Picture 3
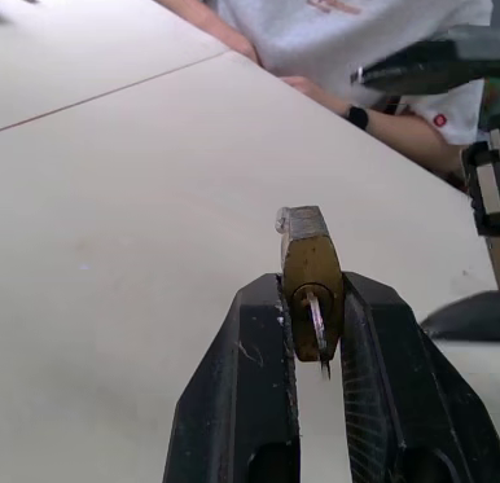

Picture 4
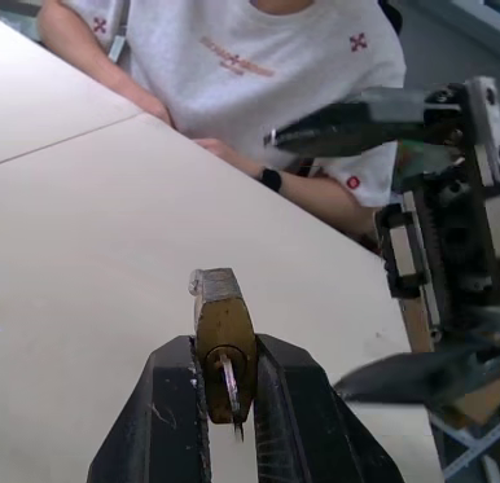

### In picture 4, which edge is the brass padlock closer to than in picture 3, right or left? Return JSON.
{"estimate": "left"}

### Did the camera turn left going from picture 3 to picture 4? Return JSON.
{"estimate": "no"}

